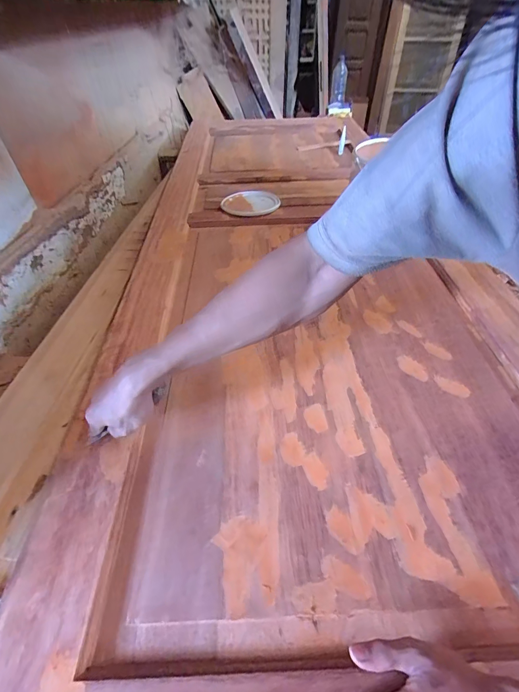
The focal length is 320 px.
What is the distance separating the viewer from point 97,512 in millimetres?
401

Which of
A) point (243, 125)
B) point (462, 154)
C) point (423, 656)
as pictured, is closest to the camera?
point (462, 154)

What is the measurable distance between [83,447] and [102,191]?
39.13 inches

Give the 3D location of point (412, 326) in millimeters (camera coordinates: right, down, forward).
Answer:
(298, -38, 619)

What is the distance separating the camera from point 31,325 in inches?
31.59

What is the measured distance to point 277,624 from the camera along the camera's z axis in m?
0.332

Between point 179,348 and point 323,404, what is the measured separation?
0.266m

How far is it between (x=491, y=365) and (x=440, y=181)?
454 millimetres

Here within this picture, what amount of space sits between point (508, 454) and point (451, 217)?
378 mm

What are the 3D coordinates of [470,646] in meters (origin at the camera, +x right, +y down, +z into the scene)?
(0.209, 0.297, 0.314)

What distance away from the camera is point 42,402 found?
56.1 centimetres

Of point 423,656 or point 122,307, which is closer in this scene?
point 423,656

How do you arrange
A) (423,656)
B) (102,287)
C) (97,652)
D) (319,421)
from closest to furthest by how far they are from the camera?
(423,656) < (97,652) < (319,421) < (102,287)

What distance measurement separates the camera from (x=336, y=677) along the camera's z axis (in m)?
0.297

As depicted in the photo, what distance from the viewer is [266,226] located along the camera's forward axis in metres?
0.914

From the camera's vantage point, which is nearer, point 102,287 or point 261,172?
point 102,287

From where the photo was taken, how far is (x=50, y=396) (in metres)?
0.570

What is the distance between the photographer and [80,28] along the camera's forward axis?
2.646 ft

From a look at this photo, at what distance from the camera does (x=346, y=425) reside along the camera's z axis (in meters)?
0.479

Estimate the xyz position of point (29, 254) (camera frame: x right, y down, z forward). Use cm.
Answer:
(-57.4, -22.9, 79.3)

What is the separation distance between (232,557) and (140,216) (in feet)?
3.208

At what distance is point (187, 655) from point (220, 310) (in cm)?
34.9

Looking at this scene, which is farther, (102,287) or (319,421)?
(102,287)
